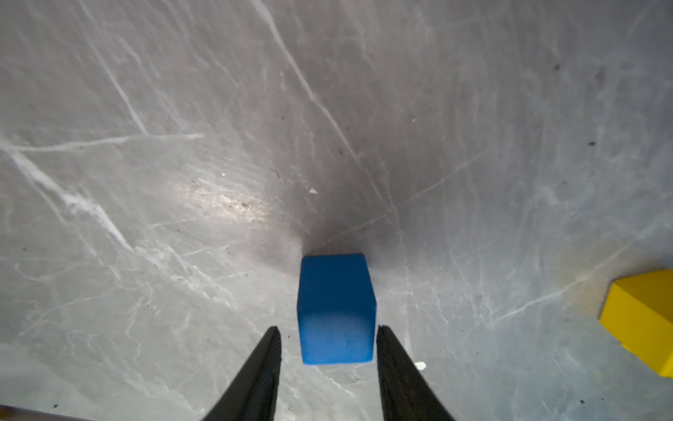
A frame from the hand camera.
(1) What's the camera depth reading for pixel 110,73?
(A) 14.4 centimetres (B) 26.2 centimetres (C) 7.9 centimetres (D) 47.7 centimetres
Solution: (C) 7.9 centimetres
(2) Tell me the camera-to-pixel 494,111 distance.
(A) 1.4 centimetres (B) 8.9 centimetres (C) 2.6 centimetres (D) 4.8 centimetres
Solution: (B) 8.9 centimetres
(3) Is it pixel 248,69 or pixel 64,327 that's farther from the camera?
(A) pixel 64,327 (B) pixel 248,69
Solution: (A) pixel 64,327
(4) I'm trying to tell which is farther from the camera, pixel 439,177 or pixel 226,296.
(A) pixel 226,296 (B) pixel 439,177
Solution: (A) pixel 226,296
